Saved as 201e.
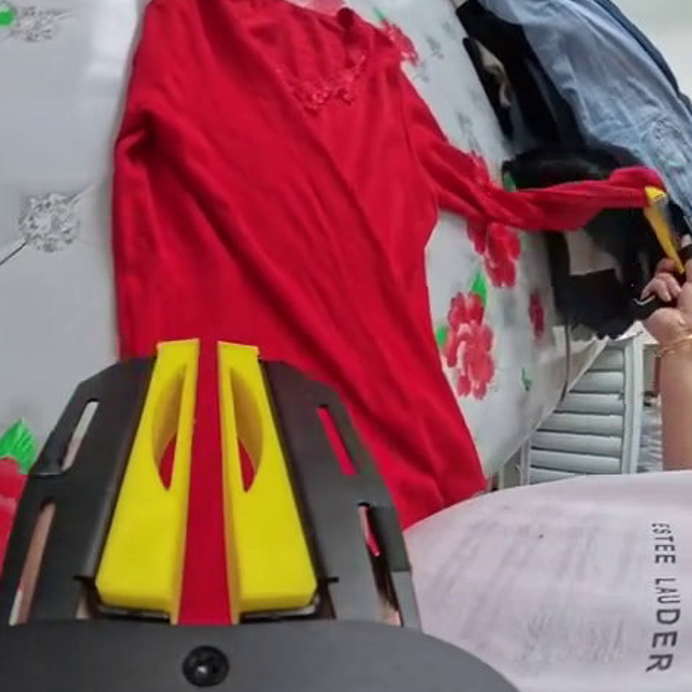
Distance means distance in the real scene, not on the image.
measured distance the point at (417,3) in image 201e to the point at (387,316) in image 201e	572 mm.
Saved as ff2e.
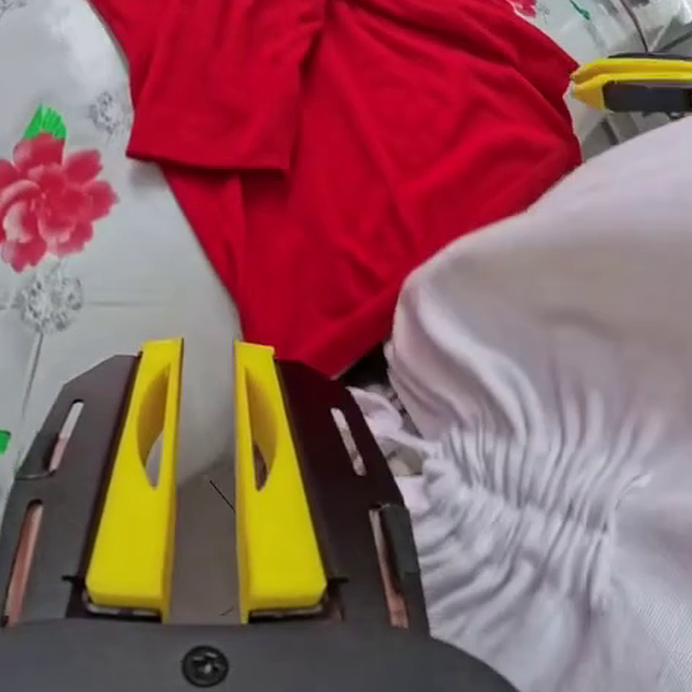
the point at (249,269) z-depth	201 mm.
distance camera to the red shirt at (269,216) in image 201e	277 mm.
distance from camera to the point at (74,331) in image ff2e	164 mm.
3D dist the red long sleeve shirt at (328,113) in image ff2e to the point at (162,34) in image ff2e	113 mm.
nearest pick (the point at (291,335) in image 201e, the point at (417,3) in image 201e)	The point at (291,335) in image 201e.
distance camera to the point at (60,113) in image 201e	177 mm.
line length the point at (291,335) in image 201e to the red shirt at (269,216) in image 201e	85 mm.
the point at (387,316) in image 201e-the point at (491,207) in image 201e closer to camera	The point at (387,316) in image 201e.
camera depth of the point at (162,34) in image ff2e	189 mm.
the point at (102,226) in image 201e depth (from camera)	196 mm.
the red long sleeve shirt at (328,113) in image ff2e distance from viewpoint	231 mm.
